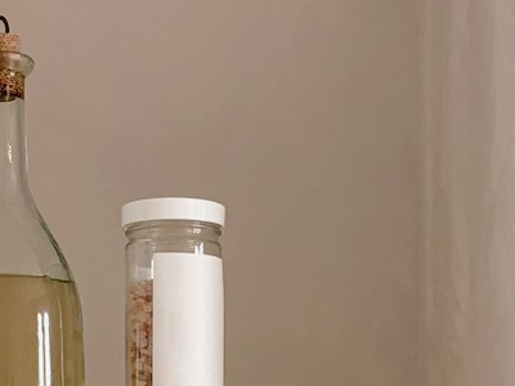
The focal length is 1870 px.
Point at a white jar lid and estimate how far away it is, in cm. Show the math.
Location: (173, 211)
Opposite edges: (121, 211), (223, 210)
Apparent span = √((223 - 121)² + (211 - 210)²) = 102 px
Physical span ≈ 4.9 cm
Depth = focal length × physical span / apparent span = 1870 × 4.9 / 102 = 89.8 cm
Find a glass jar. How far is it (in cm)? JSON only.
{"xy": [174, 314], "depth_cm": 89.7}
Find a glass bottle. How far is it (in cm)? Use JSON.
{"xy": [3, 286], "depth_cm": 93.7}
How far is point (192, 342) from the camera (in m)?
0.898
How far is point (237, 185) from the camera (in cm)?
111.8
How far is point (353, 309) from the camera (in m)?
1.119
